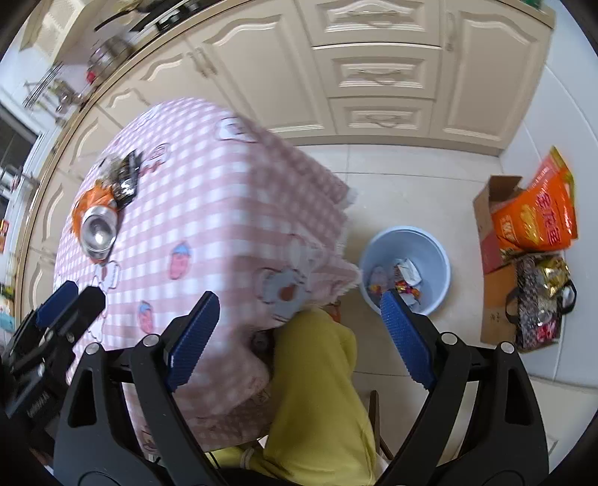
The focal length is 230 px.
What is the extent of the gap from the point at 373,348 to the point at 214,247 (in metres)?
0.746

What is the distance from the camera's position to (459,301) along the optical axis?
2.168ft

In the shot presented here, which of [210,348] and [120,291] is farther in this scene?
[120,291]

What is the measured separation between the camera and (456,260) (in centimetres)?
71.4

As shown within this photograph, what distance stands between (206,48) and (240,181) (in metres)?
0.752

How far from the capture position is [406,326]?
8.3 centimetres

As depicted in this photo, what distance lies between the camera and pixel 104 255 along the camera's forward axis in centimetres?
20.5

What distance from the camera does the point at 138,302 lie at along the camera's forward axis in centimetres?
17.0

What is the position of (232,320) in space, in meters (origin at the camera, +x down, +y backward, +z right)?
(0.063, -0.148, -0.047)

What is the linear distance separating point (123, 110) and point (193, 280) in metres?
1.299

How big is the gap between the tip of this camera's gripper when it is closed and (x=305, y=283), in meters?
0.101

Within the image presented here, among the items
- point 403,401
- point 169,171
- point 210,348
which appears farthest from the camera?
point 403,401

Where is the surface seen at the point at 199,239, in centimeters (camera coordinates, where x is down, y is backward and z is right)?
(0.7, -16.9, -7.9)

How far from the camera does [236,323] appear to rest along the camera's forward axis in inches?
5.90

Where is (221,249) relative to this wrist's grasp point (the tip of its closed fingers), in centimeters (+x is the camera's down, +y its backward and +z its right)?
(-2.3, -3.2, -5.9)

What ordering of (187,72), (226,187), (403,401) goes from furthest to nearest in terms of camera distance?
(187,72)
(403,401)
(226,187)

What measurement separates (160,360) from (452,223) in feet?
3.127

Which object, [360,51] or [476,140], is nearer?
[360,51]

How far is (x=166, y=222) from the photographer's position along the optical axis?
0.190 meters

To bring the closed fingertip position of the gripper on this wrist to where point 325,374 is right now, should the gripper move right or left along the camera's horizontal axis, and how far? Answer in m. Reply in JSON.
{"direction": "right", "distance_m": 0.036}

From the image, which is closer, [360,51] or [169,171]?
[169,171]

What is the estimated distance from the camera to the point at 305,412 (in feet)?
0.823

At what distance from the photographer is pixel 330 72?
2.089ft

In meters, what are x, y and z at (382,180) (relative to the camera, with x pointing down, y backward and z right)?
(-0.207, -0.907, 0.343)

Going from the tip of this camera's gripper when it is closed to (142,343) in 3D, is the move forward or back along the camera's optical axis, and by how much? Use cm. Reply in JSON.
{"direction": "back", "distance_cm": 6.6}

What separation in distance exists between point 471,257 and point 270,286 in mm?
840

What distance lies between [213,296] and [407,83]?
828 mm
